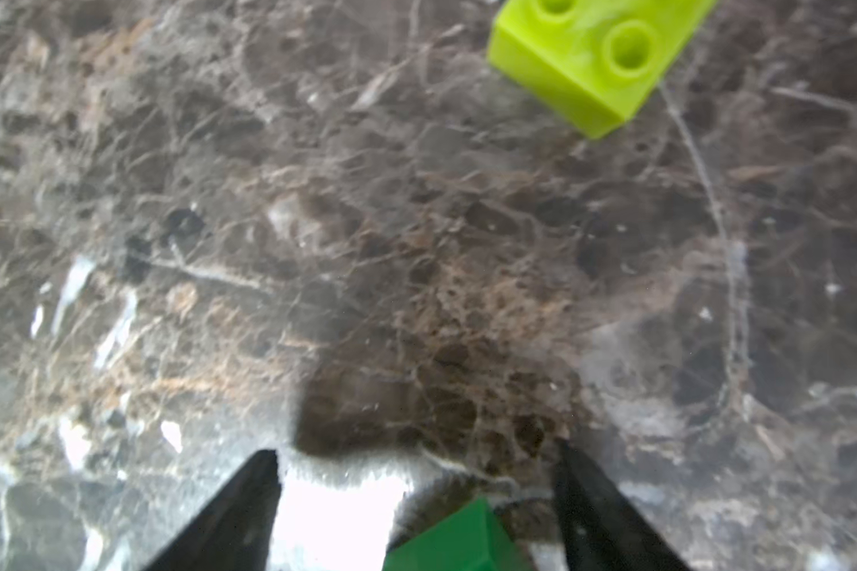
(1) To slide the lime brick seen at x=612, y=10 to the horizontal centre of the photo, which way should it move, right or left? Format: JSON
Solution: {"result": "left"}
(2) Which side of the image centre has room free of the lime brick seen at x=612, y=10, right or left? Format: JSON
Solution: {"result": "left"}
